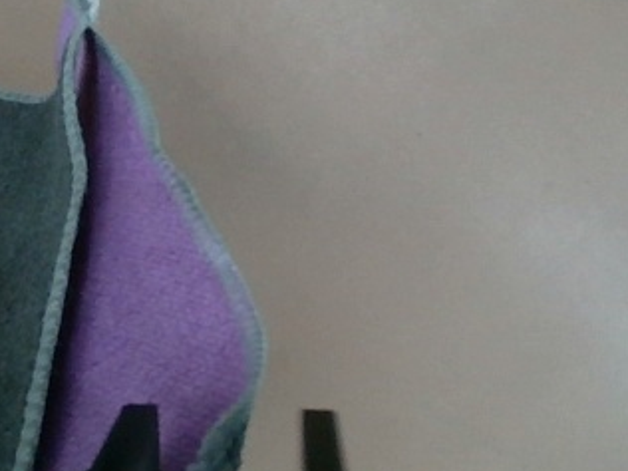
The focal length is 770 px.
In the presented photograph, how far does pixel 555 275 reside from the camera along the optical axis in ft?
2.627

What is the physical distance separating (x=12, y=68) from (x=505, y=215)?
45.4cm

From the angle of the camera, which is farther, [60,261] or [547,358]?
[547,358]

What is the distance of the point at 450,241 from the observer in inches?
27.86

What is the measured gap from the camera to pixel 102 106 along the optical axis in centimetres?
18.1

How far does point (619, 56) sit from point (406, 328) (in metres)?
0.311

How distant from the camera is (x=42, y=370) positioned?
0.587ft

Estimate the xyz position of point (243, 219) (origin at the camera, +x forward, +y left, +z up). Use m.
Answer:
(0.595, 0.055, 0.013)

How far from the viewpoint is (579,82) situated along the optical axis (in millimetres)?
666

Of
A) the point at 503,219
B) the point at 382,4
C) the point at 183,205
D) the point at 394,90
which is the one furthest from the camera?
the point at 503,219

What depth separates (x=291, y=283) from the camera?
65.3 cm

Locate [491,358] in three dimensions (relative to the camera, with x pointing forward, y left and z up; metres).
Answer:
(0.834, -0.187, -0.129)

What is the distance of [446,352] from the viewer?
79.4 centimetres

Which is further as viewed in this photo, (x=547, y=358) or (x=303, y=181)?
(x=547, y=358)

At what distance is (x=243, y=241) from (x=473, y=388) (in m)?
0.369

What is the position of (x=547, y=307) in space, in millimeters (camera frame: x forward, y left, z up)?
(826, -244, -74)

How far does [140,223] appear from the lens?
6.73 inches

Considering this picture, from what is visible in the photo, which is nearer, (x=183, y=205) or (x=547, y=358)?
(x=183, y=205)

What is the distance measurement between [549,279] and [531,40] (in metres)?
0.278

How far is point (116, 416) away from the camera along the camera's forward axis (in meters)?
0.170

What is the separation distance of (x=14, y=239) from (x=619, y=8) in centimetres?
58.2

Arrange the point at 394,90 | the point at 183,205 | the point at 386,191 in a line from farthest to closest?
the point at 386,191 > the point at 394,90 > the point at 183,205

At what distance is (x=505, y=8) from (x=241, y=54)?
21.6 centimetres
